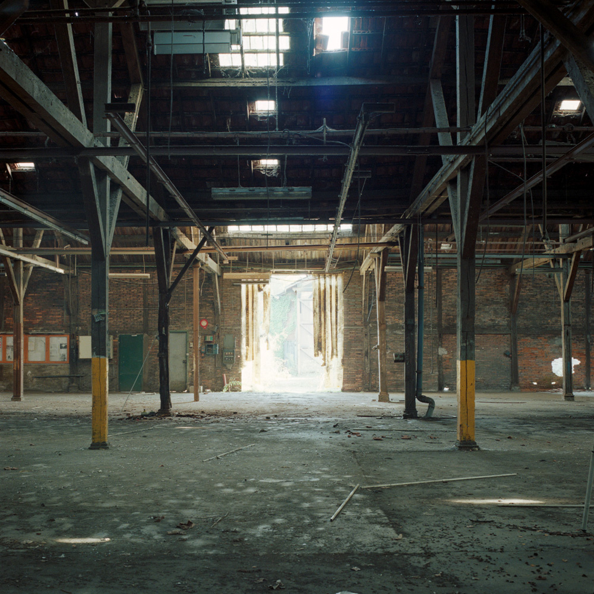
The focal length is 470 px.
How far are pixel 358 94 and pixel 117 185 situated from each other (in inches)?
197

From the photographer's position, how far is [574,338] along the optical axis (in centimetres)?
1883

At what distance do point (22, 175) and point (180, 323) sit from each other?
912cm

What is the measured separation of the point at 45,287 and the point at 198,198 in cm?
1116

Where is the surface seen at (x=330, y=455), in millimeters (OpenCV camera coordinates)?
(485, 2288, 6832)

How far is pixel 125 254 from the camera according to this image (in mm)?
17891

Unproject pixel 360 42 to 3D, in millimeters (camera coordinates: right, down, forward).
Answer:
(1173, -4674, 8680)

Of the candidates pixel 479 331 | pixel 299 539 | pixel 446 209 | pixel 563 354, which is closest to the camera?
pixel 299 539

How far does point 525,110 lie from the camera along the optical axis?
5633mm

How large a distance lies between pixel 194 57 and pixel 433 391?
574 inches

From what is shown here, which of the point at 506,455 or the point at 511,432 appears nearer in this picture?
the point at 506,455

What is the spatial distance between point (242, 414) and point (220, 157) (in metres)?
6.14

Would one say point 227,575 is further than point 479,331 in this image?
No

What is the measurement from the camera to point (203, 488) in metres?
5.11

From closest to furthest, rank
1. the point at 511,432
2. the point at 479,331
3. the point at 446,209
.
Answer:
the point at 511,432
the point at 446,209
the point at 479,331

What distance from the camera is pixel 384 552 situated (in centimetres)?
339

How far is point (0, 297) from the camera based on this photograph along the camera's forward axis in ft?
61.3

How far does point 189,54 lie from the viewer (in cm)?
894

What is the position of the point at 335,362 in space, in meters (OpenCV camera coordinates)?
(1.54, 2.64, 19.02)

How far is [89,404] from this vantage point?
14039mm

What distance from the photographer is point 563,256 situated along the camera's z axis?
15578 millimetres

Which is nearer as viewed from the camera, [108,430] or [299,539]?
[299,539]

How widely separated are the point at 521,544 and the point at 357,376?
15.3 metres
